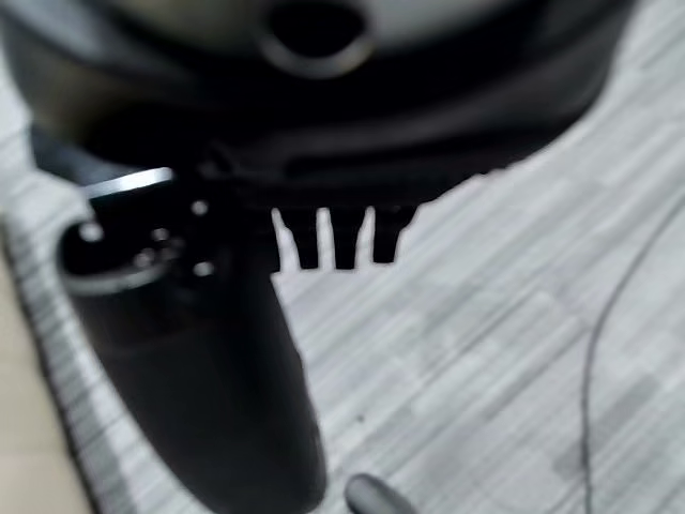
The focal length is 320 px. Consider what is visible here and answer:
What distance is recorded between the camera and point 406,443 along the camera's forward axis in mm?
612

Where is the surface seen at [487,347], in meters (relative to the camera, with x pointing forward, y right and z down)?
(0.648, 0.292, 0.159)

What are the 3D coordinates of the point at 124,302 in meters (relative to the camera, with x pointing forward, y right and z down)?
(0.050, -0.033, 0.005)

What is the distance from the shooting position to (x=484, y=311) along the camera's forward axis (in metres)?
0.679

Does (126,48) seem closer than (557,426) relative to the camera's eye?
Yes

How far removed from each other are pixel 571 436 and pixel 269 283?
0.694m

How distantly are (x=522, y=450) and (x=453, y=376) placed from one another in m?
0.160

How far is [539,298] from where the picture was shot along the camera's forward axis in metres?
0.665

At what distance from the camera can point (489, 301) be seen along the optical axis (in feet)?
2.246

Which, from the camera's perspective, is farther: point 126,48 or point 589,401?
point 589,401

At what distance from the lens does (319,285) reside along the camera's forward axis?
789 millimetres

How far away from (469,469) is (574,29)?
0.685 m

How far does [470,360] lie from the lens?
646 millimetres

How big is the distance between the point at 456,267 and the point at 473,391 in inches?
10.30

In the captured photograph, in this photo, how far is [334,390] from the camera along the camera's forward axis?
68.8 centimetres

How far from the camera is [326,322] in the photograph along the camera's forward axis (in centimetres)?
75.0

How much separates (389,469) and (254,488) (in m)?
0.622

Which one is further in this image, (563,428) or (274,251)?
(563,428)

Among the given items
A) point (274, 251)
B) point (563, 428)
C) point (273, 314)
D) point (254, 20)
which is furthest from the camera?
point (563, 428)

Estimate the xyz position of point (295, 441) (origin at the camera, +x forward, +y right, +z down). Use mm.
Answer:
(78, -11, 42)

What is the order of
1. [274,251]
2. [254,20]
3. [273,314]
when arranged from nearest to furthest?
[254,20]
[273,314]
[274,251]

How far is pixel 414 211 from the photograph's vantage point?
0.133 m

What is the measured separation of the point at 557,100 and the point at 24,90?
0.257 feet
